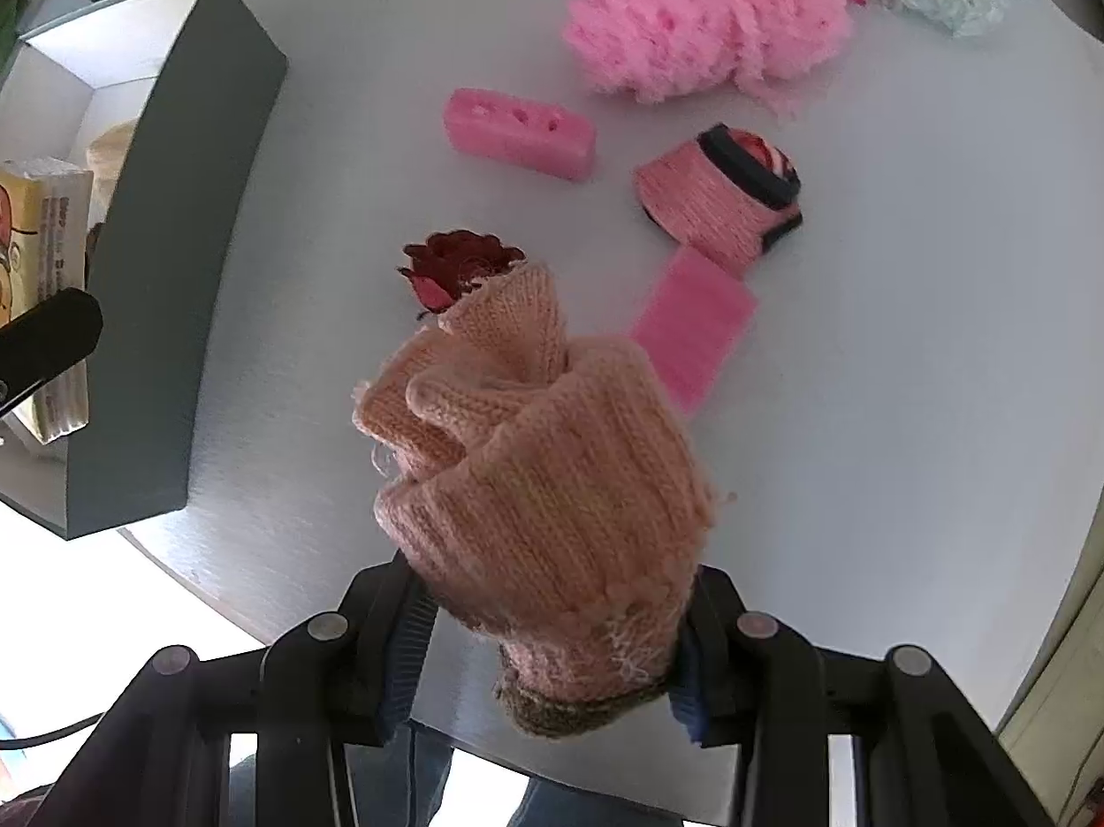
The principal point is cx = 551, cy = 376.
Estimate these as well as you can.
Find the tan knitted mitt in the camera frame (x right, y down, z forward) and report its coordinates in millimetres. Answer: (1, 14, 72)
